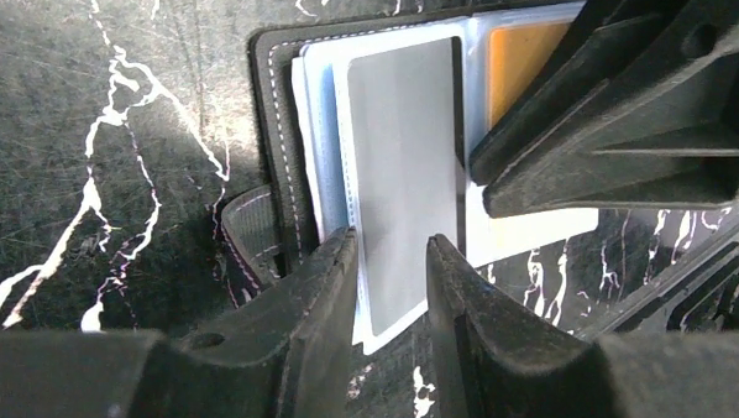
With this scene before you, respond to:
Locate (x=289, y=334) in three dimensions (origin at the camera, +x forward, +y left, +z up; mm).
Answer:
(79, 11, -18)

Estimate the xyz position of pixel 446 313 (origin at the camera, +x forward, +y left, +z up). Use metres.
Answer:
(0.101, -0.015, -0.019)

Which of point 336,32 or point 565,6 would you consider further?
point 565,6

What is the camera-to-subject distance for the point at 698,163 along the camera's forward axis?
0.558 ft

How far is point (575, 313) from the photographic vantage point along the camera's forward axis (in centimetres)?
28.9

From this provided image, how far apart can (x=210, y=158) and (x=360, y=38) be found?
5.2 centimetres

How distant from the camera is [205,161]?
14.0cm

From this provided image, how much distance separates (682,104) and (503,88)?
58mm

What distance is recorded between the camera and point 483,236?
7.90 inches

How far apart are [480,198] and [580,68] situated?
0.189ft

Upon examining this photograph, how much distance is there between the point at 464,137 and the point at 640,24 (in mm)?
64

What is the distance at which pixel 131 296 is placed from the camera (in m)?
0.138

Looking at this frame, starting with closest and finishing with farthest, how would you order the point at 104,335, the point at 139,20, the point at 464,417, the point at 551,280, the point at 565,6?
1. the point at 104,335
2. the point at 464,417
3. the point at 139,20
4. the point at 565,6
5. the point at 551,280

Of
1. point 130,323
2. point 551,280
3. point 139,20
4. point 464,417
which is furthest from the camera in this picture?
point 551,280

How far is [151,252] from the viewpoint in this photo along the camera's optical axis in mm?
138

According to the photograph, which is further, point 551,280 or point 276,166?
point 551,280

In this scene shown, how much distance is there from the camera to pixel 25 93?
0.112m

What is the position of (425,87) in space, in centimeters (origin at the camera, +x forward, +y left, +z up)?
(16.4, -1.8, 3.8)

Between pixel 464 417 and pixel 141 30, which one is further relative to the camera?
pixel 141 30

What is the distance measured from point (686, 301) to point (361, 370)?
1.026ft

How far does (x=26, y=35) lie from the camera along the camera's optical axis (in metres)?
0.109

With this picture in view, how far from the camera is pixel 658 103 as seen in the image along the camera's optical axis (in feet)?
0.497

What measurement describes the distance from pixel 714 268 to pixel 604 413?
1.532ft
